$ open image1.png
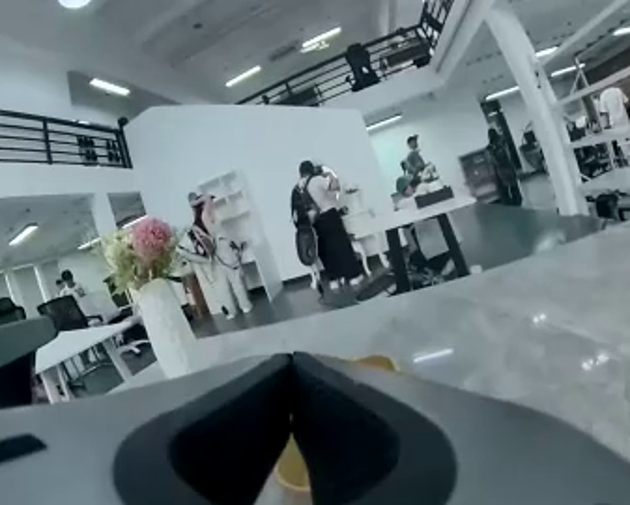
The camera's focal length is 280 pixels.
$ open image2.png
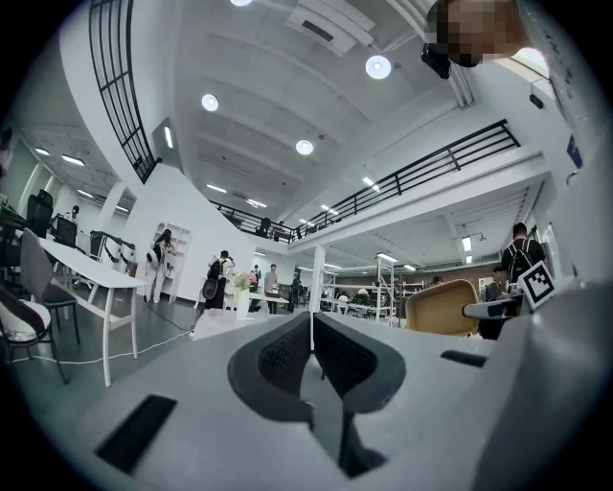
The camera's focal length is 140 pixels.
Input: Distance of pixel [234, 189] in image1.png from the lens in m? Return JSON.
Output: {"estimate_m": 3.75}
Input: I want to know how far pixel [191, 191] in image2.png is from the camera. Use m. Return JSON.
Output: {"estimate_m": 3.29}
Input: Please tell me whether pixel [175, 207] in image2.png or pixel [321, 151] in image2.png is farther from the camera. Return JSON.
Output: {"estimate": "pixel [321, 151] in image2.png"}
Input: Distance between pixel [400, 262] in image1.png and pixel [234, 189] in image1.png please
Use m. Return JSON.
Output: {"estimate_m": 2.73}
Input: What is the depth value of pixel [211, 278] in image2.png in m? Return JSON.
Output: {"estimate_m": 2.61}
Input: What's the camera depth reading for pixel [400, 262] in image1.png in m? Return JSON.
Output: {"estimate_m": 1.80}
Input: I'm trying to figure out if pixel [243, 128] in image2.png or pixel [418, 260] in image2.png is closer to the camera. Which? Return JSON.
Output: {"estimate": "pixel [243, 128] in image2.png"}
